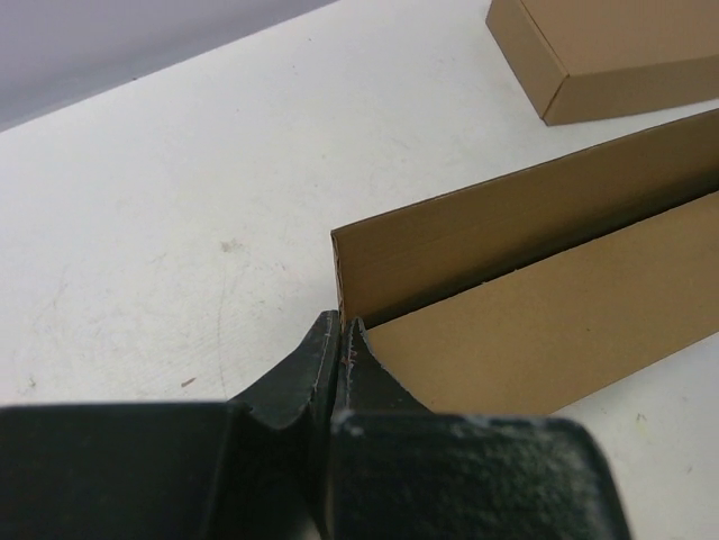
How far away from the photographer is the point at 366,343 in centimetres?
11.5

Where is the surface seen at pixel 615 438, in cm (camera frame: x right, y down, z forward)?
(21.0, 13.2, 35.5)

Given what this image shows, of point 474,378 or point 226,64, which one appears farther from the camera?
point 226,64

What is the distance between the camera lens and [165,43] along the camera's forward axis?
21.30 inches

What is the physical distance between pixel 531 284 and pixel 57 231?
0.424m

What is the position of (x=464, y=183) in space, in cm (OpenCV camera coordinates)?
(11.2, -9.5, 46.3)

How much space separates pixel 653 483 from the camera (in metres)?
0.342

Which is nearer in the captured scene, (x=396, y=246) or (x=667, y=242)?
(x=396, y=246)

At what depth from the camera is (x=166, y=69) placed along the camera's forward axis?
515 millimetres

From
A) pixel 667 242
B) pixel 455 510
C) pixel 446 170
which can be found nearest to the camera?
pixel 455 510

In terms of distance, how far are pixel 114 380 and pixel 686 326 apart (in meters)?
0.388

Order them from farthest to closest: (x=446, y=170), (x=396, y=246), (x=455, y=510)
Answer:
(x=446, y=170) → (x=396, y=246) → (x=455, y=510)

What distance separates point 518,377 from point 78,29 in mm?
566

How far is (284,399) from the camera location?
0.259ft

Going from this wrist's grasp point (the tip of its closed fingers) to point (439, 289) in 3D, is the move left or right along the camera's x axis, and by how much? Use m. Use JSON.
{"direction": "right", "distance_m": 0.042}

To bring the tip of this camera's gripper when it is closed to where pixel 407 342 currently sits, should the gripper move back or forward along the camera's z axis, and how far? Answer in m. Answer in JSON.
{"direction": "forward", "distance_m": 0.034}

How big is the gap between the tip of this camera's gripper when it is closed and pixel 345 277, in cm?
1.9

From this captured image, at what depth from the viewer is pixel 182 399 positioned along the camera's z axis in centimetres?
35.3

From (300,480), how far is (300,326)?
33.2cm

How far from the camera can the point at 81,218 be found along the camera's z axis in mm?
422

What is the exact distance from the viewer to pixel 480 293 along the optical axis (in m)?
0.196

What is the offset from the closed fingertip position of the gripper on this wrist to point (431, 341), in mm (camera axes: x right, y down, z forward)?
(36, 10, 35)

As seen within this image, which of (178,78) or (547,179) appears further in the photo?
(178,78)

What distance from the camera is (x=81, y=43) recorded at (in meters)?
0.489

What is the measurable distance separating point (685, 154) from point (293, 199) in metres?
0.324

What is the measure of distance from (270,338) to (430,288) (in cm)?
22.0

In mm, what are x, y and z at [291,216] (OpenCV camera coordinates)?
(-64, -57, 435)
